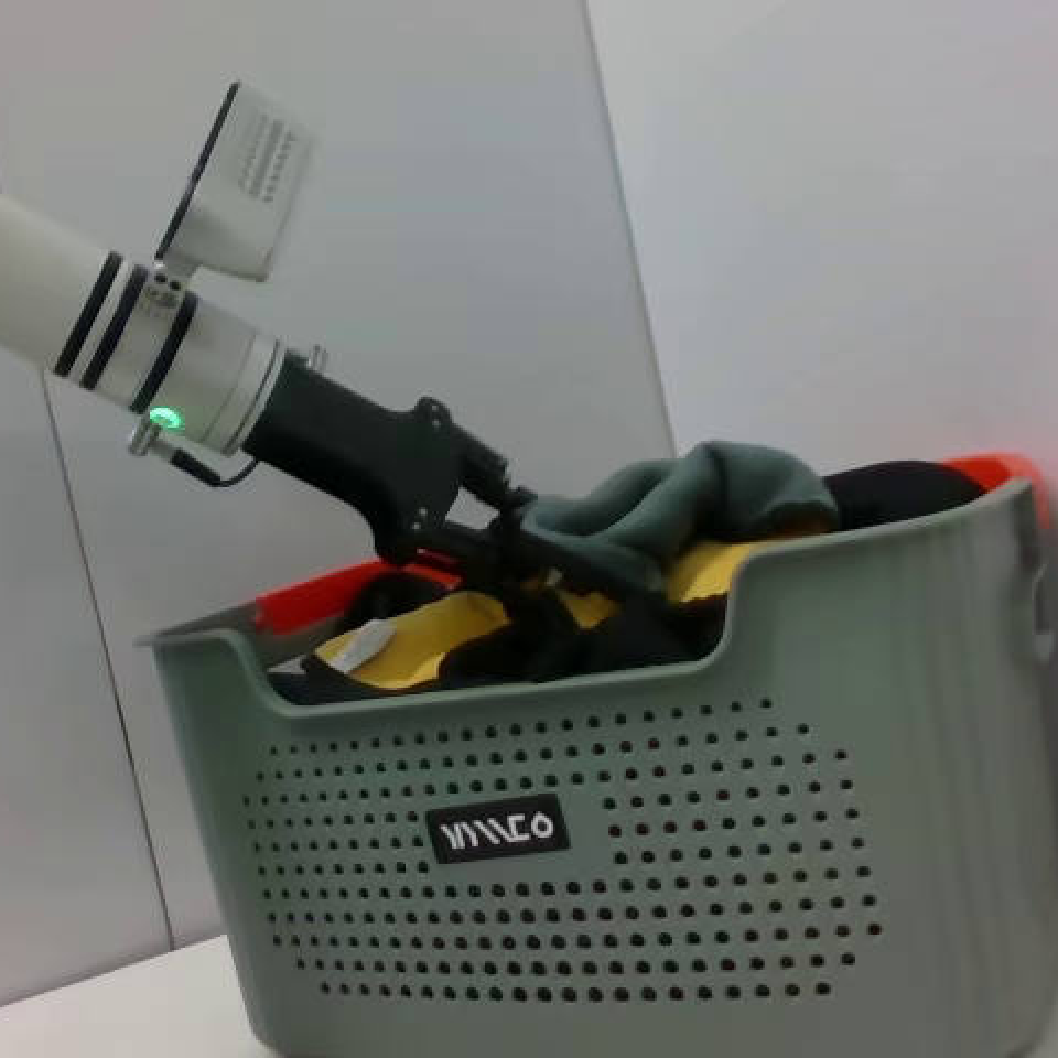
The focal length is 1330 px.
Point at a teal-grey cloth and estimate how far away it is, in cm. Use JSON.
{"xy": [732, 494], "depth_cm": 53.7}
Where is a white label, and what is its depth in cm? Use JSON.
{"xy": [364, 644], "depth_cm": 59.4}
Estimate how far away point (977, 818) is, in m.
0.448
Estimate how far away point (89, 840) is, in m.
0.751
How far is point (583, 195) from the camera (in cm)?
84.7
